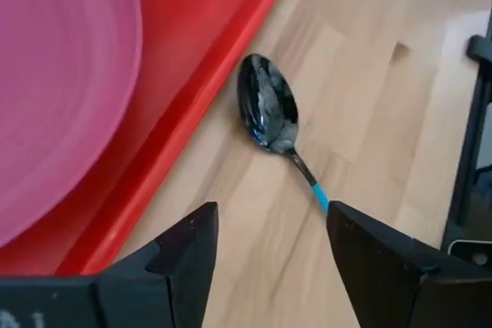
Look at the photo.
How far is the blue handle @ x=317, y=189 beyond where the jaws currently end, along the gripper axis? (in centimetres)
8.0
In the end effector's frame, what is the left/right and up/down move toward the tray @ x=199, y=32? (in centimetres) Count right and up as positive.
-4.1, +7.3
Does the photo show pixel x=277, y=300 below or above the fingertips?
below
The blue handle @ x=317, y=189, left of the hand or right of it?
right
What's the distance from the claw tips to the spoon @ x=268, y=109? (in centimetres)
9.0
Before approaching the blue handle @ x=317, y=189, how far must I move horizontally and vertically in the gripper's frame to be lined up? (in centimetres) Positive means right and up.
+3.7, -2.5
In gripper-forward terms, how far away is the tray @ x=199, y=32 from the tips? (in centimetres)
12.1
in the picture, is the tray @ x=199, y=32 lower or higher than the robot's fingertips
higher
